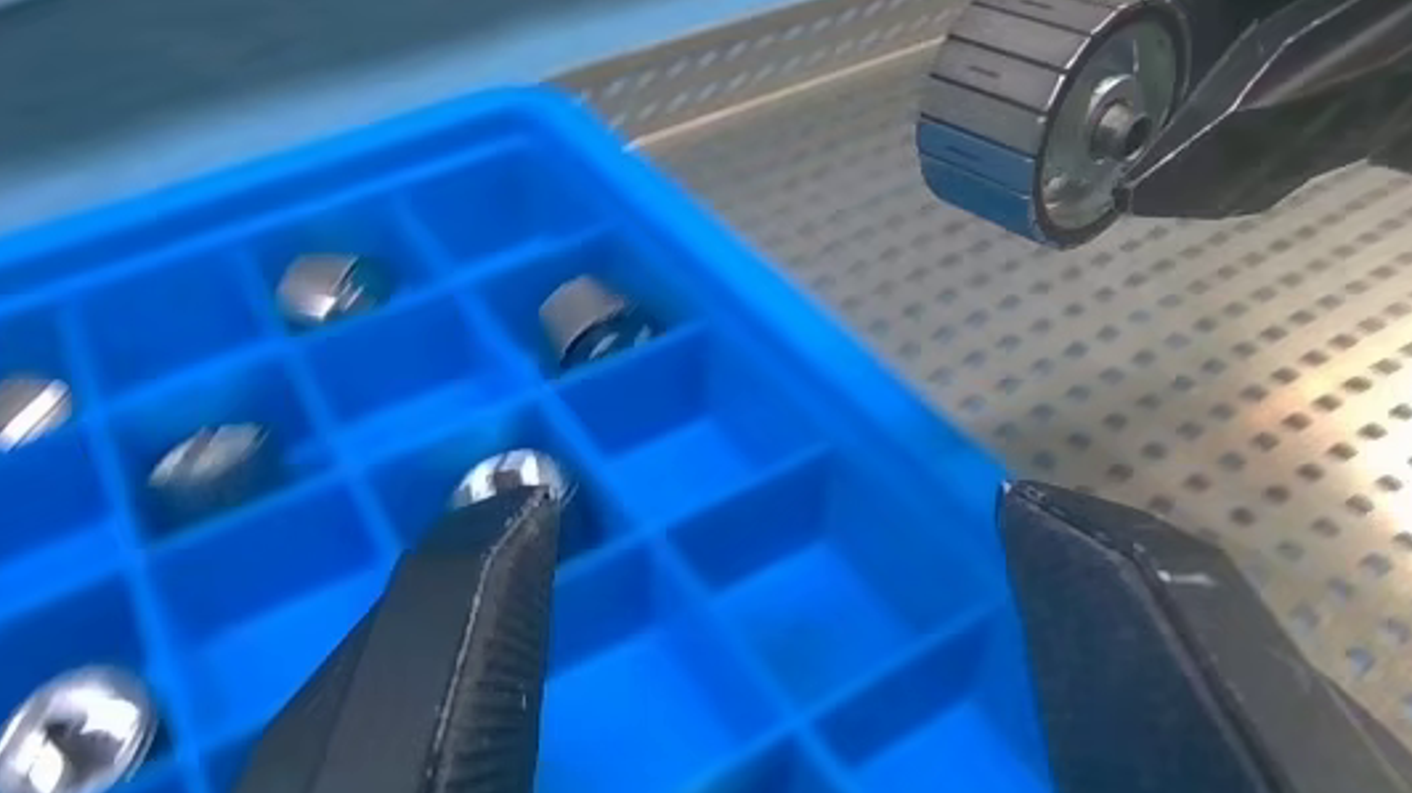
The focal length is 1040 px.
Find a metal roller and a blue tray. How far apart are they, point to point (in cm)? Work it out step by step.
Metal roller: pixel (1057, 75), depth ≈ 13.2 cm
Blue tray: pixel (786, 640), depth ≈ 24.3 cm
Gap in the image plane ≈ 9.8 cm
Depth gap = 24.3 - 13.2 = 11.1 cm
Total distance = √(gap in the image plane² + depth gap²) = √(9.8² + 11.1²) = 14.8 cm
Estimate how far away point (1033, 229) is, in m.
0.145
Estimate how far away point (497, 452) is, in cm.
26.7
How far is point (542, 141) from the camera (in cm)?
34.4
